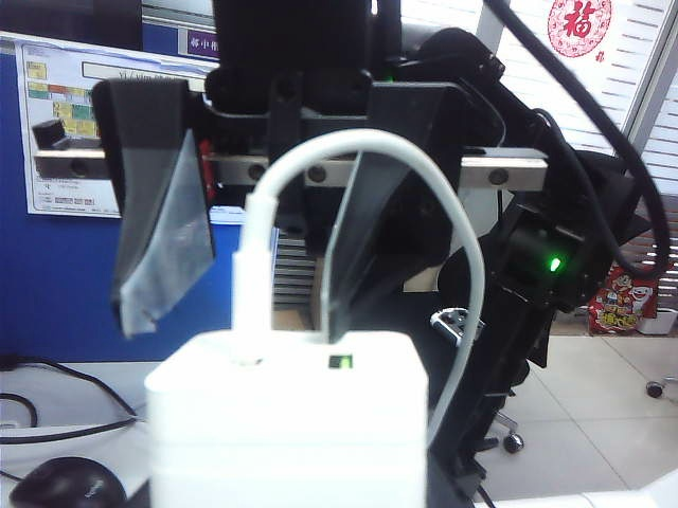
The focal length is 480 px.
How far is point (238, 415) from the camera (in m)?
0.070
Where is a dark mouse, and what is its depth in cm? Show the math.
Position in the image: (67, 482)
Opposite edges: (19, 482), (120, 482)
Size in the image = 120 - 19 = 101 px
Actual size ≈ 9.9 cm
Distance from the camera = focal length × actual size / size in the image = 480 × 9.9 / 101 = 47.0 cm
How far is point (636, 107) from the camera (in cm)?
205.8
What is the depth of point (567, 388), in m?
2.050
